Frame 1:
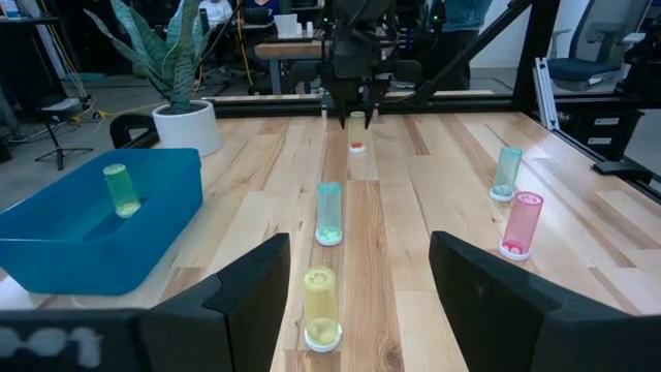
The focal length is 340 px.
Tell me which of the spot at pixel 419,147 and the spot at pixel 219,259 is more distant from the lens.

The spot at pixel 419,147

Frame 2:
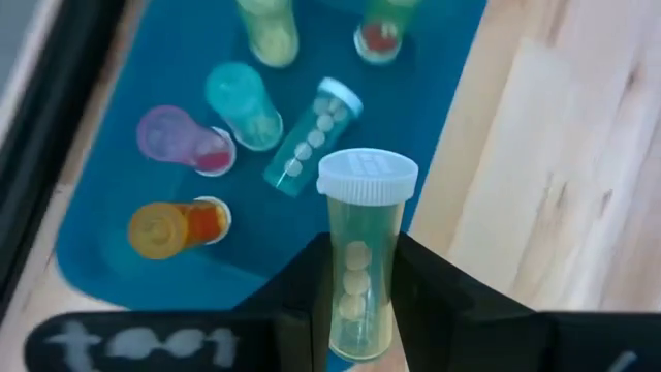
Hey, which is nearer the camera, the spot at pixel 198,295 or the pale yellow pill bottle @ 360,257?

The pale yellow pill bottle @ 360,257

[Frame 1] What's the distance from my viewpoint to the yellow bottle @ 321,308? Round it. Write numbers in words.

Twenty-three centimetres

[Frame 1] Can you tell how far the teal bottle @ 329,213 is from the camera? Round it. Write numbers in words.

Thirty-four centimetres

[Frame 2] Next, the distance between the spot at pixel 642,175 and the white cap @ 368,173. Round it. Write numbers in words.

Twenty-two centimetres

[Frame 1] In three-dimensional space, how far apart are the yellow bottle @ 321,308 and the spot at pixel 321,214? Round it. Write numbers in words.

Thirteen centimetres

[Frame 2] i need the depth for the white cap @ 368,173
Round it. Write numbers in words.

Nine centimetres

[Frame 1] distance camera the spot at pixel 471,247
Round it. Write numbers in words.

Nine centimetres

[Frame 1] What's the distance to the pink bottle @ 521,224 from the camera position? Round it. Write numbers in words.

Thirty-one centimetres

